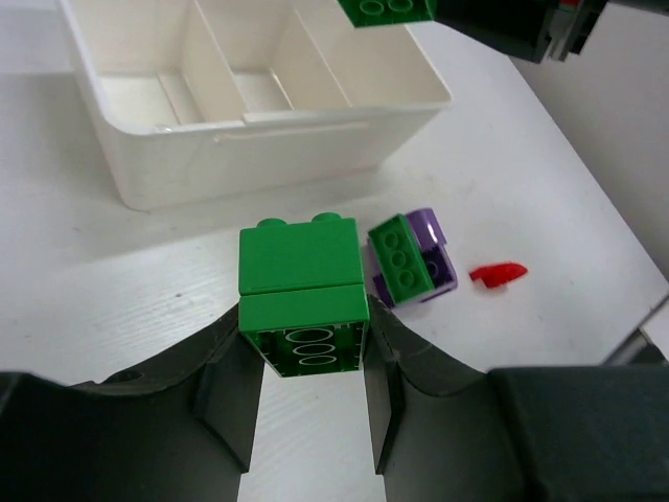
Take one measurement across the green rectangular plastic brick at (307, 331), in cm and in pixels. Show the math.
Physical span ≈ 3.2 cm
Edges: (247, 338), (367, 326)
Apparent span = √((367 − 247)² + (338 − 326)²) = 121 px
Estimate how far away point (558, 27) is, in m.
0.187
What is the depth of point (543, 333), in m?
0.409
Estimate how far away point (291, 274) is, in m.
0.106
